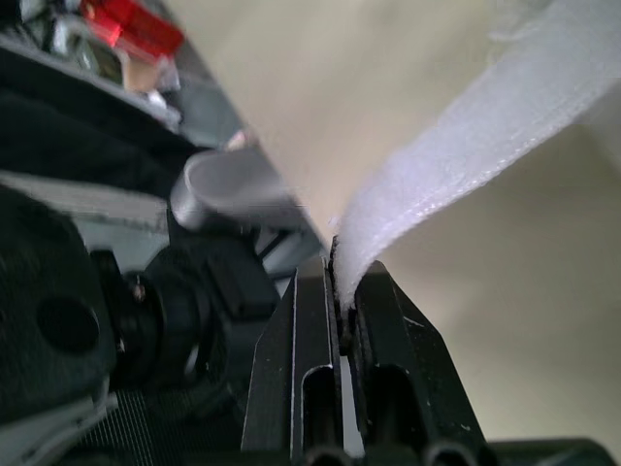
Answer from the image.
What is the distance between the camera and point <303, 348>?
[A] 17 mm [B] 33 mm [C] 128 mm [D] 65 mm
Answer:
D
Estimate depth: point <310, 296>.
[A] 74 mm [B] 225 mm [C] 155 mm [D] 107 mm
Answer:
A
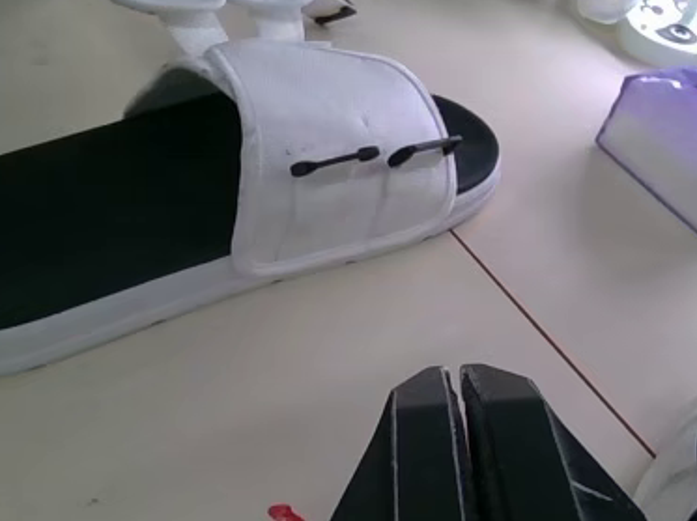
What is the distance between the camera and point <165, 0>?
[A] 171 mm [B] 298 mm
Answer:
B
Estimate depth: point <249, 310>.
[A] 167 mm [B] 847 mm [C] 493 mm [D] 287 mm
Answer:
D
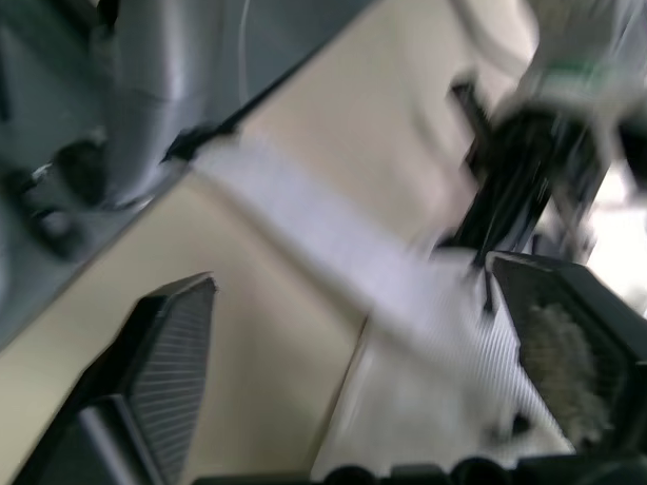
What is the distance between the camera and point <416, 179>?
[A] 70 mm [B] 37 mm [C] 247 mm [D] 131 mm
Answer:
C
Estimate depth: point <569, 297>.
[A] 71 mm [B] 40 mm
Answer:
A
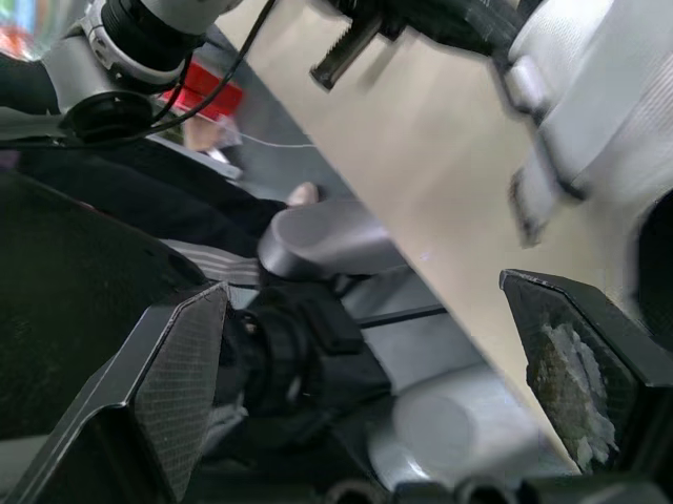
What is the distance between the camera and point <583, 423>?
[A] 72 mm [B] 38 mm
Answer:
A
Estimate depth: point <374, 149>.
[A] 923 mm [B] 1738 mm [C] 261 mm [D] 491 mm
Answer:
C
